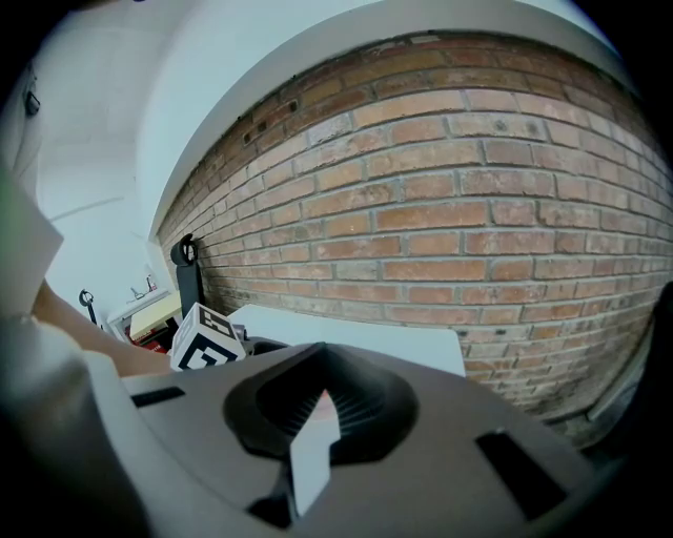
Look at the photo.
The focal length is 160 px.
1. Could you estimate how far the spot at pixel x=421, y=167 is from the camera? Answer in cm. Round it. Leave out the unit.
26
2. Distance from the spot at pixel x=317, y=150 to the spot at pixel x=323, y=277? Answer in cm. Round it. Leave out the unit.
33
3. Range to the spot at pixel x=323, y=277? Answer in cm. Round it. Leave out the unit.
45
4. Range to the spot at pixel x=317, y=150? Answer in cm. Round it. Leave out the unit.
33
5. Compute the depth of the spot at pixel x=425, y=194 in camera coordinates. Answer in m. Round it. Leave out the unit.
0.27
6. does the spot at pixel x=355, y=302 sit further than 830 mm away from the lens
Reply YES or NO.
NO
